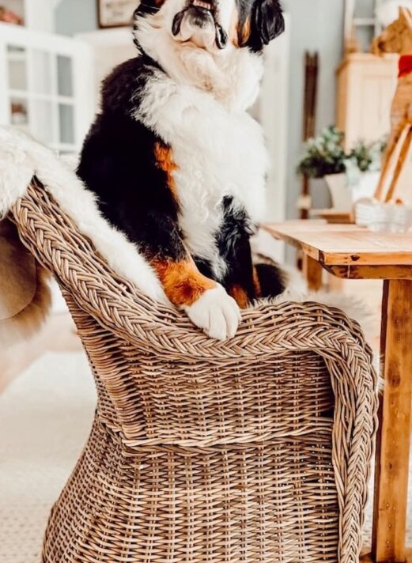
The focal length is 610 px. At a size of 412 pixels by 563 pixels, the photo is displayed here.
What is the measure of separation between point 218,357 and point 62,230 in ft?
0.99

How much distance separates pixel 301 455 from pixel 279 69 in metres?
3.59

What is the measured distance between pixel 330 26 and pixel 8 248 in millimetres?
3711

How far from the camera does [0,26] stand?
12.7ft

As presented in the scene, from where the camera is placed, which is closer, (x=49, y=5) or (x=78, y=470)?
(x=78, y=470)

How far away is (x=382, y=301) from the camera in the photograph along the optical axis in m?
1.11

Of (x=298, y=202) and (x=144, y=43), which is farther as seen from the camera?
(x=298, y=202)

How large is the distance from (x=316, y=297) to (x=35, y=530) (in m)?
0.86

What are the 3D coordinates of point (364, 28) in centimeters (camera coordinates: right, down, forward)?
(107, -170, 408)

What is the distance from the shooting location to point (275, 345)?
3.06ft

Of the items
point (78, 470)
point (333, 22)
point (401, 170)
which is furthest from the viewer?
point (333, 22)

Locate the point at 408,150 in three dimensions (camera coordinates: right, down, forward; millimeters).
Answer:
(615, -397, 1826)

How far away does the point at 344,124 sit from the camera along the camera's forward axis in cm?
391

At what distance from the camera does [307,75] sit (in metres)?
4.09

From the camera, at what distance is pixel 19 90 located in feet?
13.8

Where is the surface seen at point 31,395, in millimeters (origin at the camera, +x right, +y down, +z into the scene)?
(-658, 431, 2297)

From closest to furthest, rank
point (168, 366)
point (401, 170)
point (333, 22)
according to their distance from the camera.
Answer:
point (168, 366) < point (401, 170) < point (333, 22)

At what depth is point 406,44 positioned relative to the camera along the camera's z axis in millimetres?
1747

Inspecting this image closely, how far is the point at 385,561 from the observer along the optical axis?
113cm

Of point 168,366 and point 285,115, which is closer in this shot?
point 168,366

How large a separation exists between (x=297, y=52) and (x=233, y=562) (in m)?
3.78

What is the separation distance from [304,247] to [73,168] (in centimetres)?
45

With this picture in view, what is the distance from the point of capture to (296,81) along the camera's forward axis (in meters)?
4.16
